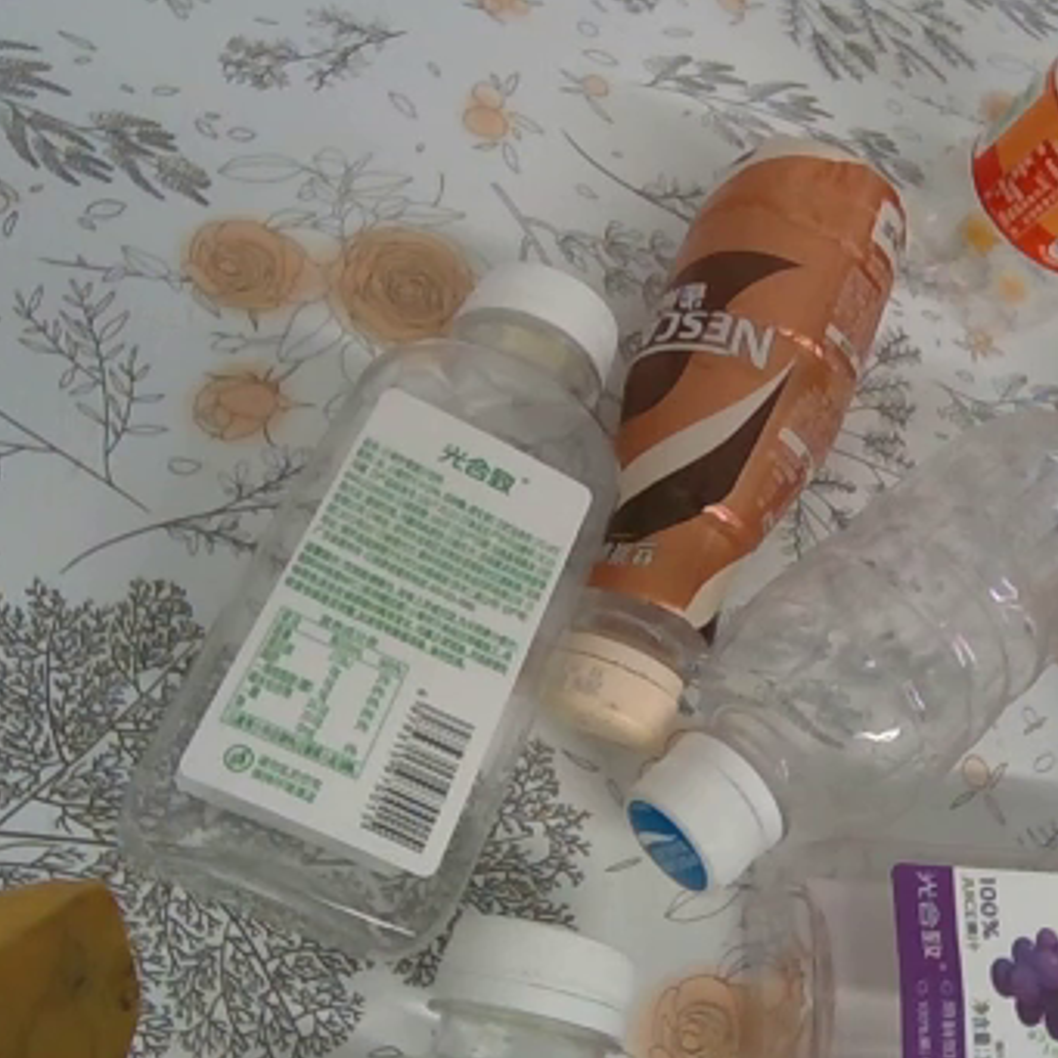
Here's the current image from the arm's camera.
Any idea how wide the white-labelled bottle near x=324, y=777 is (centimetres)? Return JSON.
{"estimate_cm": 6}

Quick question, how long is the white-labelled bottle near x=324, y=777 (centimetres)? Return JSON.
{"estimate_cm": 16}

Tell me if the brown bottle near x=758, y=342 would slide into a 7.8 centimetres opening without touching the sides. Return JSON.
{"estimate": true}

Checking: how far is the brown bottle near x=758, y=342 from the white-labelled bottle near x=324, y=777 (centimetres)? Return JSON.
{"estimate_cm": 14}

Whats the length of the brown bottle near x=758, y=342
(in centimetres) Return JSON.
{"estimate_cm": 16}

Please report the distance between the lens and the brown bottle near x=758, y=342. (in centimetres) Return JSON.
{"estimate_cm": 30}

